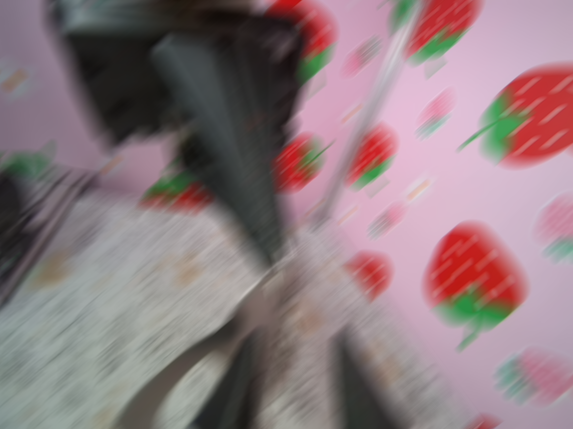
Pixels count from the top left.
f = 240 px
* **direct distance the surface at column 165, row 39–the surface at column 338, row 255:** 29.1 inches
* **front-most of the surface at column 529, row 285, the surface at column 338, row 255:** The surface at column 529, row 285
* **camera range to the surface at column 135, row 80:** 3.7 inches
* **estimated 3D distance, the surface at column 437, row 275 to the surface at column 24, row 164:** 39.3 inches
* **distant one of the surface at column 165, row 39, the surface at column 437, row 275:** The surface at column 437, row 275
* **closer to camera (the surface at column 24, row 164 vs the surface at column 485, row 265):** The surface at column 485, row 265
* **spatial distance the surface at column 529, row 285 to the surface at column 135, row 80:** 24.0 inches
